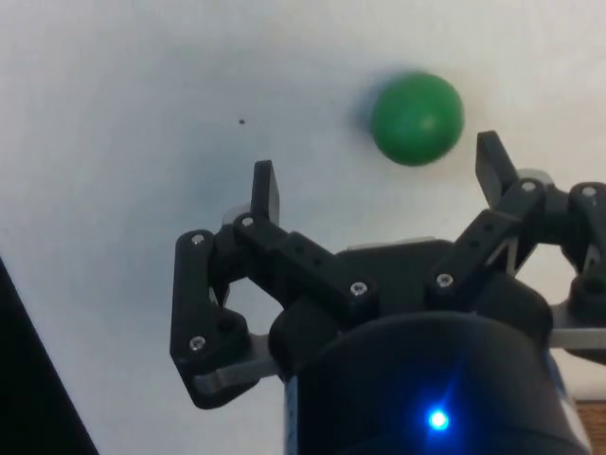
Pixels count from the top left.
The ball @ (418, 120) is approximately 41 mm in width.
